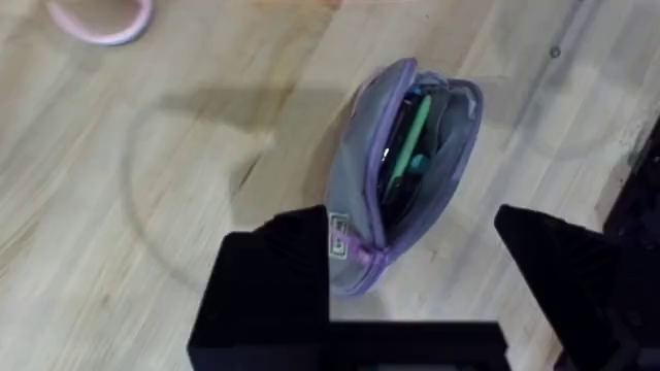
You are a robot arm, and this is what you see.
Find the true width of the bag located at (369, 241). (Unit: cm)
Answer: 10.1
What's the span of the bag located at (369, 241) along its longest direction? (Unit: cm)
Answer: 21.0
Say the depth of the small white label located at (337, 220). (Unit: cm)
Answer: 32.8
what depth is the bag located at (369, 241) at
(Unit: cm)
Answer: 29.6
